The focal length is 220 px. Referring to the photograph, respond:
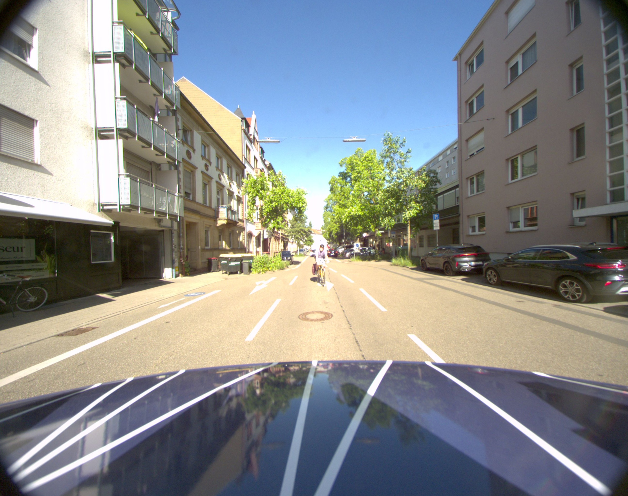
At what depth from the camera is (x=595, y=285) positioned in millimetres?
5191

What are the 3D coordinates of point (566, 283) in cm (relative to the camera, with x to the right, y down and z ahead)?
(680, 88, 596)

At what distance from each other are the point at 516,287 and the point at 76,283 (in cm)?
1496

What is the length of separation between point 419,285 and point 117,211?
1207 cm

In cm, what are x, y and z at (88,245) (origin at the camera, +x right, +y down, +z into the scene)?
(-819, -17, 796)

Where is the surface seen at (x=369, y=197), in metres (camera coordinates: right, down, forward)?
(5.90, -5.77, 23.85)

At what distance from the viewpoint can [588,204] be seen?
885cm

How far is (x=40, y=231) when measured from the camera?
672cm

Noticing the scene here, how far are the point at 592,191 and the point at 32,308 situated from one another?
19.4 metres

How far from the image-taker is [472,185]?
16189 mm

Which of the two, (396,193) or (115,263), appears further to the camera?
(396,193)

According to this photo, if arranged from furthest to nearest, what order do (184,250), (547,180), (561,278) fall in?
(184,250) → (547,180) → (561,278)

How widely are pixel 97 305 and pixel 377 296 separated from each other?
9321 millimetres

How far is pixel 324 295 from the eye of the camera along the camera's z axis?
7769 mm

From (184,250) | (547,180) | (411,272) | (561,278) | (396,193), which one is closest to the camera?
(561,278)

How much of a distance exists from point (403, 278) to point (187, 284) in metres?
11.3

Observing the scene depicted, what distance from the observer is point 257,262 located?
15.4 meters

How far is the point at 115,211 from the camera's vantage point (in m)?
8.09

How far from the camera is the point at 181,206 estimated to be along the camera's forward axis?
1129 centimetres

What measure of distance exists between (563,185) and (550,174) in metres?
0.85

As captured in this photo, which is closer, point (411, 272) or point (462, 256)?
point (462, 256)

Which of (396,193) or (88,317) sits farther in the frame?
(396,193)

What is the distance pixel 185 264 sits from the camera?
13.3 metres
